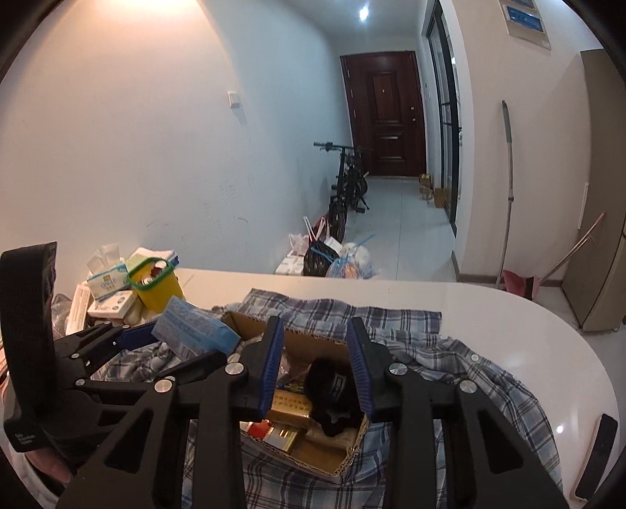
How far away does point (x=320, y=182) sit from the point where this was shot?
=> 235.0 centimeters
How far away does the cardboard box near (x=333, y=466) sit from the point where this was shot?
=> 18.9 centimeters
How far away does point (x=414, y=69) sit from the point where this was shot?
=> 254.2 centimeters
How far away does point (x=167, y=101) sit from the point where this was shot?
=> 68.8 centimeters
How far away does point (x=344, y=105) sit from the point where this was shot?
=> 308.6 centimeters
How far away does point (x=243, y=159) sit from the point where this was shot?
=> 123.0 centimeters
